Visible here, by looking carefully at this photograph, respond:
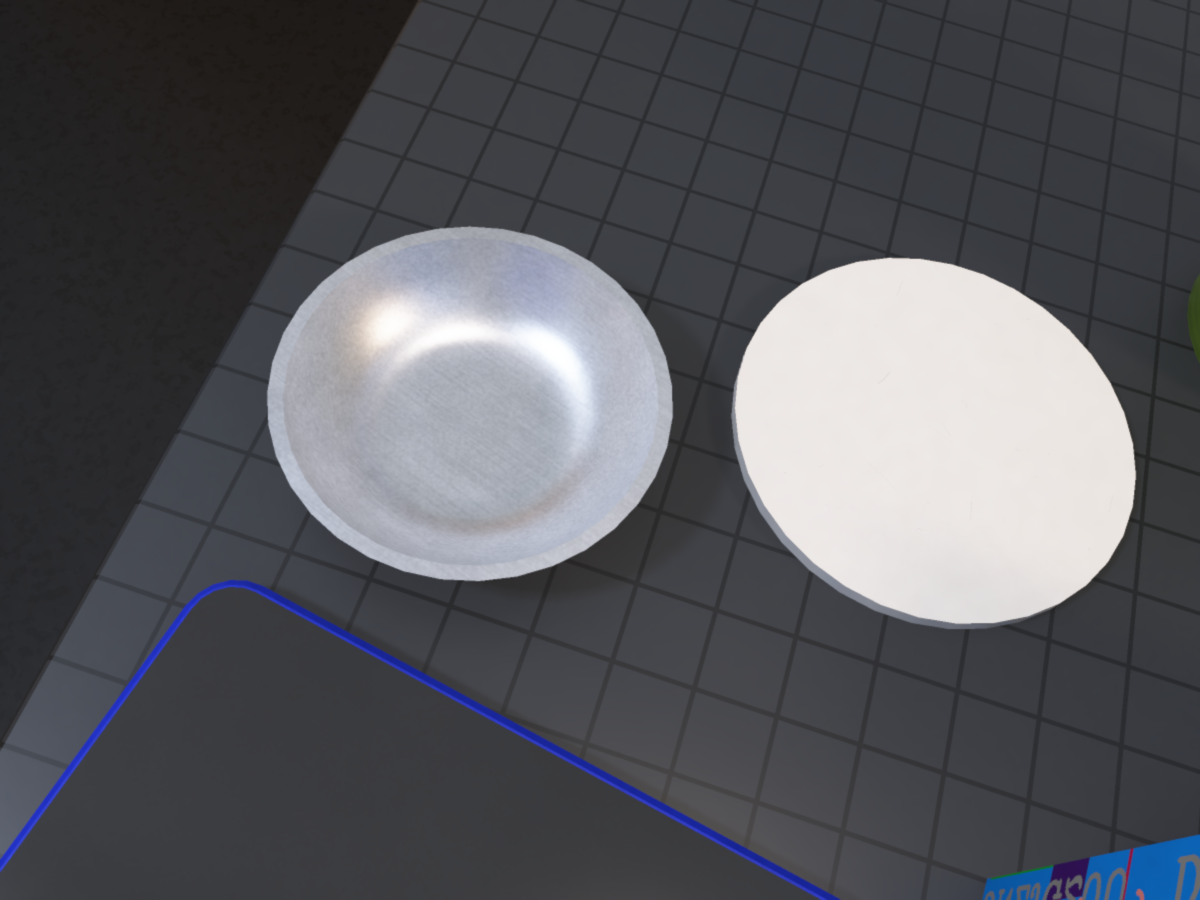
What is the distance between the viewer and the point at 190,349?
0.915m

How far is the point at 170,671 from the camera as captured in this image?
203 millimetres

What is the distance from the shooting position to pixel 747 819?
0.687 ft

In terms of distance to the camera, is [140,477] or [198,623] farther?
[140,477]

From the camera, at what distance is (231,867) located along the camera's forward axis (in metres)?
0.189

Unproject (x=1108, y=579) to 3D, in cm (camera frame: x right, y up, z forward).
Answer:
(11.1, -2.8, 23.9)

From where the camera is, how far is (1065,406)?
25.3 cm

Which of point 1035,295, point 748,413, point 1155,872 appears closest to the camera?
point 1155,872

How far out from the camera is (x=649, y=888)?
19.4cm

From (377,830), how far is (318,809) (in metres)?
0.011

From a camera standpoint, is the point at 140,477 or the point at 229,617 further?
the point at 140,477

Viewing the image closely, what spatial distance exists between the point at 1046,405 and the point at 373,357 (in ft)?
0.502

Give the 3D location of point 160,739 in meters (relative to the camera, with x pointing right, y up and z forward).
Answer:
(-0.079, -0.052, 0.197)

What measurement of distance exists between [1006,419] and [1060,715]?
66 millimetres

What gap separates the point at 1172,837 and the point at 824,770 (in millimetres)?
70

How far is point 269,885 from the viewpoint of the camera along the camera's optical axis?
18.9cm

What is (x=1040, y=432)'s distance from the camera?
9.81 inches
